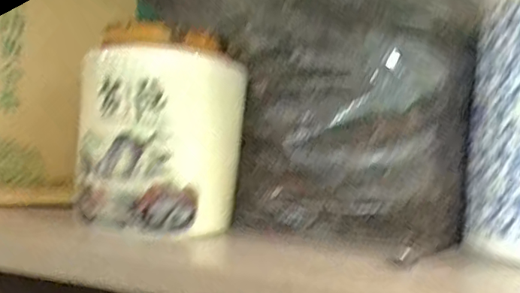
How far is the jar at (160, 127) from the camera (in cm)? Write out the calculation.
Edges: (160, 22), (160, 237)
True size ≈ 13.7 cm
Size in pixels = 237 - 22 = 215 px
Focal length ≈ 540 px
Distance from the camera = focal length * true size / size in pixels = 540 * 13.7 / 215 = 34.4 cm
